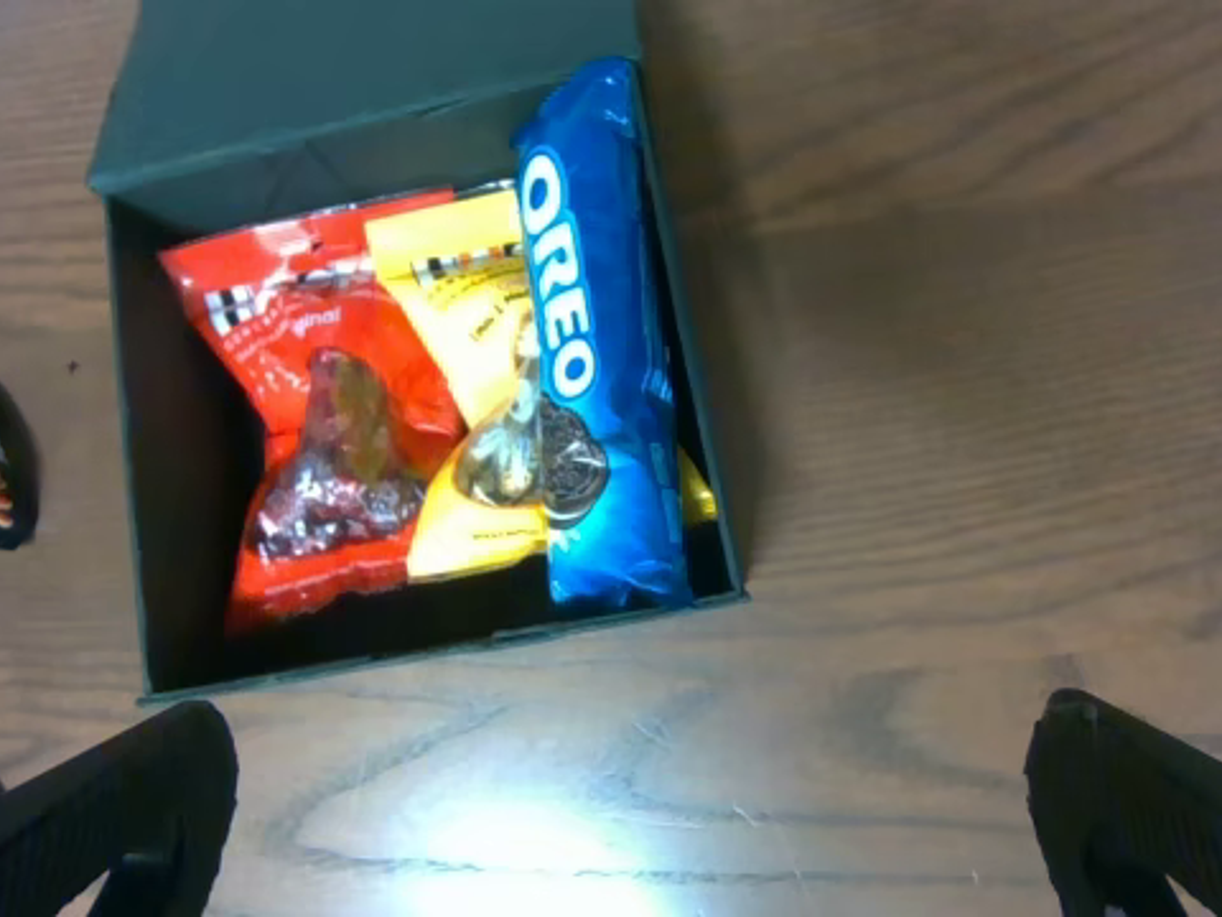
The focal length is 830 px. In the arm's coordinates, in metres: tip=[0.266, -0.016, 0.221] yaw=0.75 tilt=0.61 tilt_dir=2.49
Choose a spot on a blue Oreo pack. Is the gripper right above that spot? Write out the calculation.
Blue Oreo pack: pixel (617, 561)
Going straight down, the gripper lands at: (693, 644)
Gap right in the image ≈ -0.019 m
Gap up in the image ≈ 0.029 m
Image right, in the arm's axes = (cos(yaw), sin(yaw)) = (cos(0.75), sin(0.75)) = (0.732, 0.682)
Image up, in the arm's axes = (-sin(yaw), cos(yaw)) = (-0.682, 0.732)
Move = gap right * image right + gap up * image up = -0.019 * (0.732, 0.682) + 0.029 * (-0.682, 0.732) = (-0.034, 0.008) m
Goal = tip + move = (0.266, -0.016) + (-0.034, 0.008) = (0.232, -0.008) m
Length of the move = sqrt((-0.034)^2 + 0.008^2) = 0.035 m
Lined up (within 0.02 m)? 0.035 >= 0.02, so no
